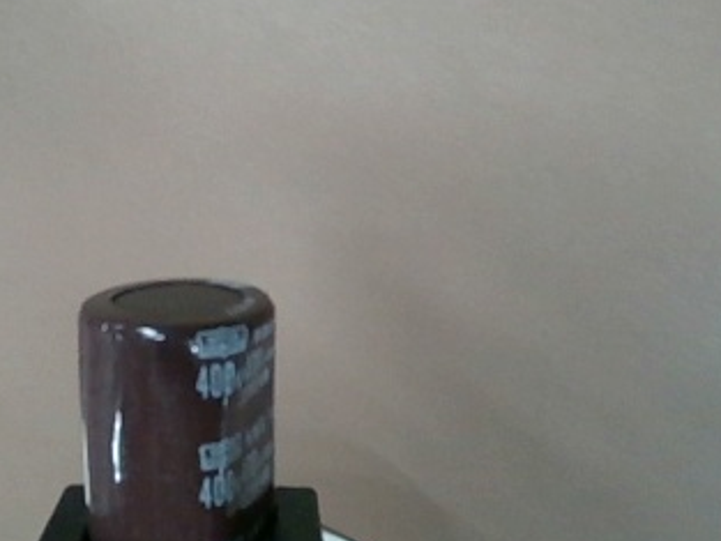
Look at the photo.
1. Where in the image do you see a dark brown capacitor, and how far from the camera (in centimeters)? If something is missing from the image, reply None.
185,463, 13.0 cm
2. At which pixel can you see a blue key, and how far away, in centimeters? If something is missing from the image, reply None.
None
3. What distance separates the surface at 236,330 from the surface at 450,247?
Close to 19.3 cm.
